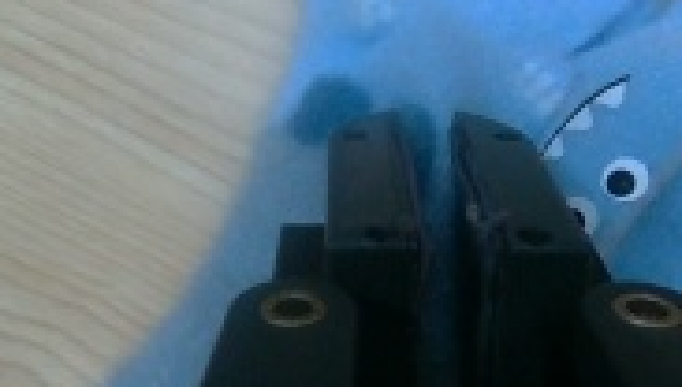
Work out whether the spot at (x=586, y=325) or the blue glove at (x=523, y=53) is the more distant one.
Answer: The blue glove at (x=523, y=53).
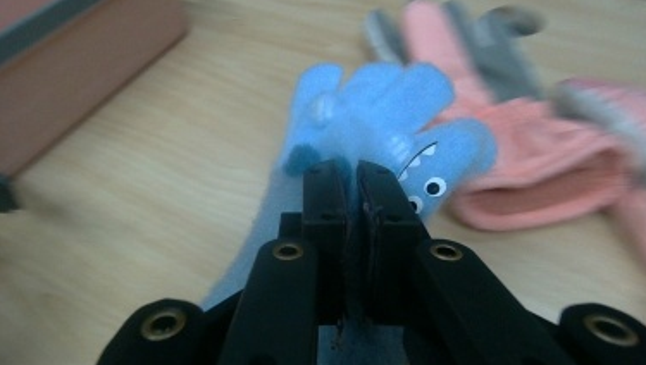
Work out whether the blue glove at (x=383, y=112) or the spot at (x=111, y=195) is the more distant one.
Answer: The spot at (x=111, y=195).
